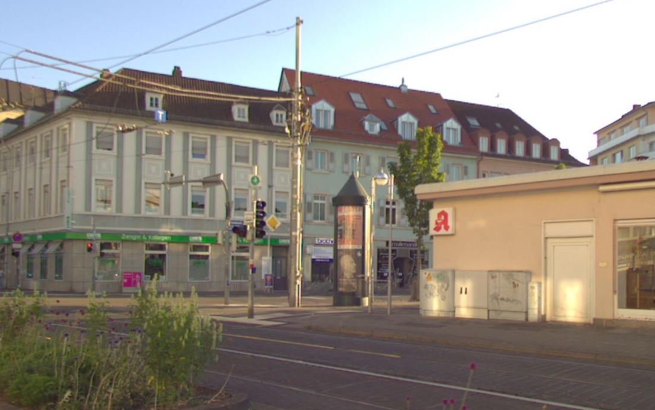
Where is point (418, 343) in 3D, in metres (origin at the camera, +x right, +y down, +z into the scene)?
(1.86, 2.72, 11.70)

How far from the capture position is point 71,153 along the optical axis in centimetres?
3940

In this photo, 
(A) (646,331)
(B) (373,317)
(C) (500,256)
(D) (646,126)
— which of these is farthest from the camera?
(D) (646,126)

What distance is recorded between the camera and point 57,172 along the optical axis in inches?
1604

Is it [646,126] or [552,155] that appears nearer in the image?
[552,155]

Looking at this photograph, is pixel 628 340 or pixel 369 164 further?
pixel 369 164

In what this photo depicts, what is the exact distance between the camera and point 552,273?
15626 millimetres

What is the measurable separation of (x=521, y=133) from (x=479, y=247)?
41.9m

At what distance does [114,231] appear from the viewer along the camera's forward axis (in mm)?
39455

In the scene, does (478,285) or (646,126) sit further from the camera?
(646,126)

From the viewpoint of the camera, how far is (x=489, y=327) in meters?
14.3

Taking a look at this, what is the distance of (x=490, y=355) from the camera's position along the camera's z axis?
10188mm

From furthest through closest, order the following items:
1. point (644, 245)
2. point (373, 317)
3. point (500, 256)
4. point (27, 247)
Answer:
point (27, 247), point (373, 317), point (500, 256), point (644, 245)

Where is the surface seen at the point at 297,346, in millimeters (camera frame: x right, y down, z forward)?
(-554, 2595, 11042)

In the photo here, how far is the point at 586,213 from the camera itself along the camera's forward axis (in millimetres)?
14947

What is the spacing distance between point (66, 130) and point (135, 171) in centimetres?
500

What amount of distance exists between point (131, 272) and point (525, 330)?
31108mm

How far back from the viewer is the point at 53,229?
133 ft

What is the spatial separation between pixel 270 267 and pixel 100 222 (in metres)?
11.3

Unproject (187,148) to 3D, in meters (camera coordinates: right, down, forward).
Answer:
(-9.38, -3.64, 41.56)

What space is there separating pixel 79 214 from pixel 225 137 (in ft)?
34.8

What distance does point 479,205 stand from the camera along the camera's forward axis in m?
17.4

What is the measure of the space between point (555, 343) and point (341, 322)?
6.22m
